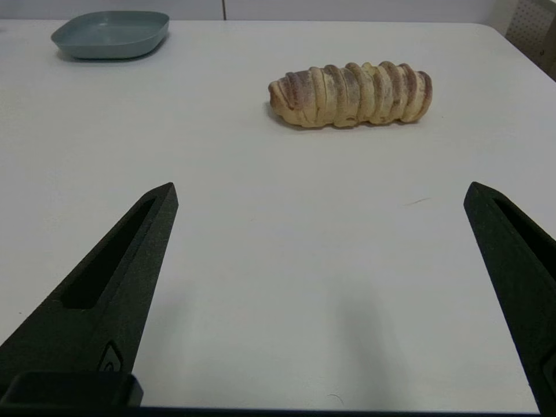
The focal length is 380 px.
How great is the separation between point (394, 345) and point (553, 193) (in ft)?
0.622

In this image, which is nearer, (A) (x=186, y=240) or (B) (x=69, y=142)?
(A) (x=186, y=240)

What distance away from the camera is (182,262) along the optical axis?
9.25 inches

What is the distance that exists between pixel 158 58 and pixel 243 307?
0.373 meters

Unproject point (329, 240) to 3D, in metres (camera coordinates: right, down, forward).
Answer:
(0.034, 0.021, 0.247)

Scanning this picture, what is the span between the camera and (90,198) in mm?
280

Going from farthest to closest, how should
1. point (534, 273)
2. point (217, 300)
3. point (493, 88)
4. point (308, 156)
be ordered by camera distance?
point (493, 88) > point (308, 156) > point (217, 300) > point (534, 273)

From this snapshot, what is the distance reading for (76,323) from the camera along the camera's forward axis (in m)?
0.070

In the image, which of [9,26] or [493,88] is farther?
[9,26]

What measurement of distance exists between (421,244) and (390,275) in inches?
1.43

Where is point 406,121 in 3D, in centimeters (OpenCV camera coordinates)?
(12.0, -8.1, 34.6)

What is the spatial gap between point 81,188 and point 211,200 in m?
0.102

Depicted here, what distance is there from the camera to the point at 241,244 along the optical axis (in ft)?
0.802

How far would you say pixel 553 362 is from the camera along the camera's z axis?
0.072 metres

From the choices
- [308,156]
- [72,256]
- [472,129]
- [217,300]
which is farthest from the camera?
[472,129]

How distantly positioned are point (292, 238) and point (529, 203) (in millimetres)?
177

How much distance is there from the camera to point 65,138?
340 mm

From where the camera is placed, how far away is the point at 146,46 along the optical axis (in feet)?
1.499

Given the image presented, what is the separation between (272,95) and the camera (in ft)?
1.131

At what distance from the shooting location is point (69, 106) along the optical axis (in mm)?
383

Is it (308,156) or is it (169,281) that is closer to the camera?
(169,281)

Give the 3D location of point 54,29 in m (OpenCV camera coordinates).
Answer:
(-0.326, -0.260, 0.552)

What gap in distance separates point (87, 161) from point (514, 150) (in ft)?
1.185
